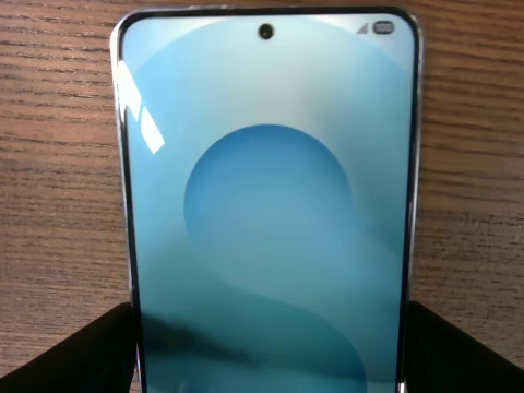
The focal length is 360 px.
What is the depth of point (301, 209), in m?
0.084
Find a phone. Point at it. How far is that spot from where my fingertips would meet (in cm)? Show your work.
Where the fingertips would meet: pixel (268, 322), depth ≈ 9.5 cm
Phone: pixel (269, 93), depth ≈ 7.9 cm
Forward = object depth - fingertip depth = 7.9 - 9.5 = -1.6 cm
Right of the fingertips ≈ 0.0 cm
Down from the fingertips ≈ -5.7 cm
Total distance = sqrt(forward^2 + right^2 + down^2) = sqrt((-1.6)^2 + 0.0^2 + (-5.7)^2) = 5.9 cm
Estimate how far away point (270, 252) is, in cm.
8.5
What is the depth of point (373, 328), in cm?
9.0
